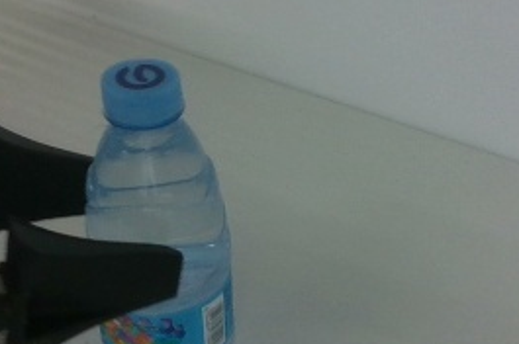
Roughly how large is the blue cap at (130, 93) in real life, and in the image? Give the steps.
Real span: about 3.0 cm
Edges: (102, 93), (181, 93)
Span in the image = 181 - 102 = 79 px
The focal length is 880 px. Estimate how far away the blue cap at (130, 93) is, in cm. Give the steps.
Distance from the camera = focal length * real span / span in the image = 880 * 3.0 / 79 = 33.4 cm
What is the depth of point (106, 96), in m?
0.338
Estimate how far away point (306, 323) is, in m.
0.474
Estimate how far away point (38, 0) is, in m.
0.777
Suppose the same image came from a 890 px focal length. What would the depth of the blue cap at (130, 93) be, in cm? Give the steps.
Distance from the camera = focal length * real span / span in the image = 890 * 3.0 / 79 = 33.8 cm
